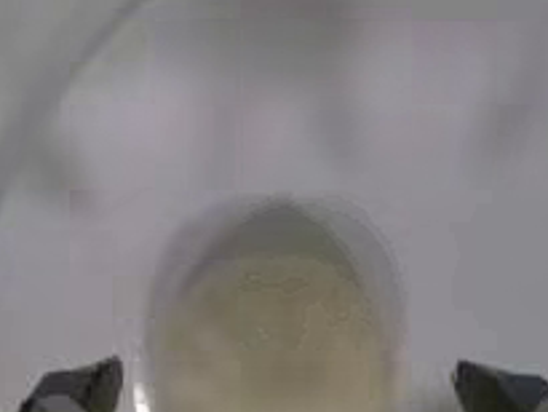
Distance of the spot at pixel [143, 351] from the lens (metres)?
The spot at pixel [143, 351] sits about 0.297 m away.
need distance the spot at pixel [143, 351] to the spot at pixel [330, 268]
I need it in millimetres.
Estimated: 70 mm.
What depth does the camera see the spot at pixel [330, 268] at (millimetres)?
It's roughly 306 mm from the lens.
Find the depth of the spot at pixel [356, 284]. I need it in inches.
I'd say 12.1 in.
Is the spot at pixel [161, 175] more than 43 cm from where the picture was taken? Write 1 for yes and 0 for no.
0
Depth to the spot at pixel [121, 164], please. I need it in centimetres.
The depth is 28.7 cm.
